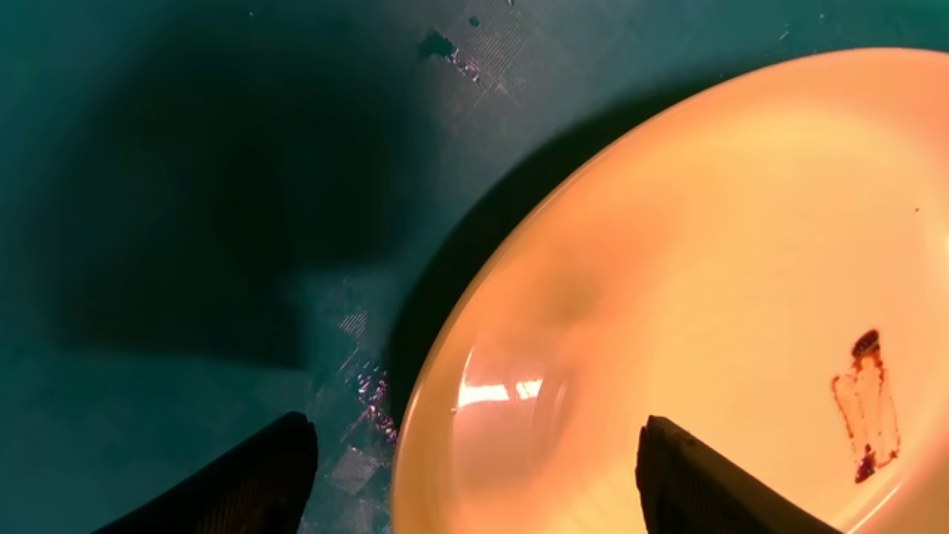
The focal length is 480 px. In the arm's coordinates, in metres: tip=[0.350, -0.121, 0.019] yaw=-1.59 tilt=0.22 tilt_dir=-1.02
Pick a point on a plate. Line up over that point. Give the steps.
Plate: pixel (679, 297)
Spot straight below the gripper: (459, 386)
Gap right in the picture ~ 0.056 m
Gap up in the picture ~ 0.018 m
Picture right, in the arm's axes = (cos(yaw), sin(yaw)) = (cos(-1.59), sin(-1.59)) = (-0.019, -1.000)
Picture up, in the arm's axes = (-sin(yaw), cos(yaw)) = (1.000, -0.019)
Move = gap right * picture right + gap up * picture up = 0.056 * (-0.019, -1.000) + 0.018 * (1.000, -0.019) = (0.017, -0.056) m
Target = tip + move = (0.350, -0.121) + (0.017, -0.056) = (0.367, -0.177) m
Length of the move = sqrt(0.017**2 + (-0.056)**2) = 0.059 m
Lined up to begin with (within 0.02 m)? 0.059 >= 0.02, so no
